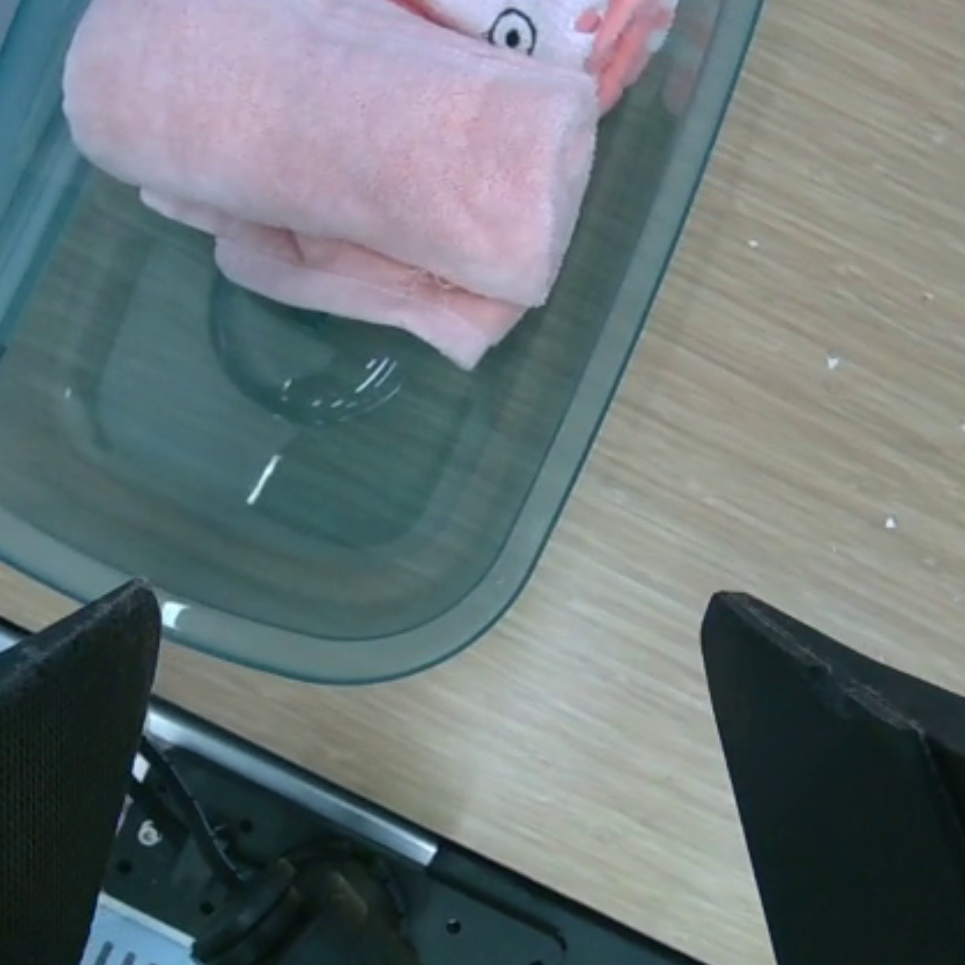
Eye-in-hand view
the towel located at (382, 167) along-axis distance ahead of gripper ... 20.6 cm
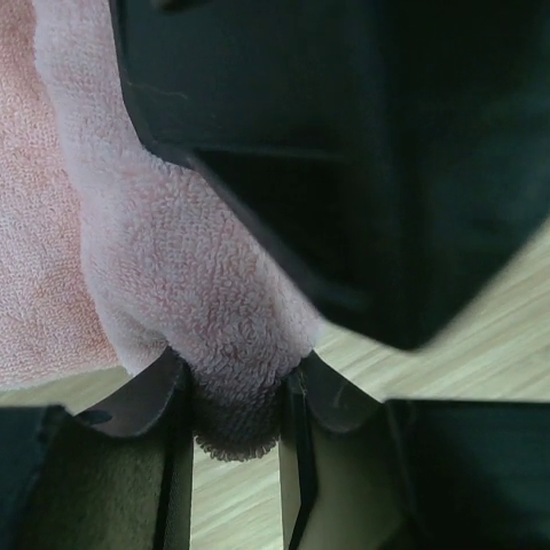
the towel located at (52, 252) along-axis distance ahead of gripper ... 2.6 cm
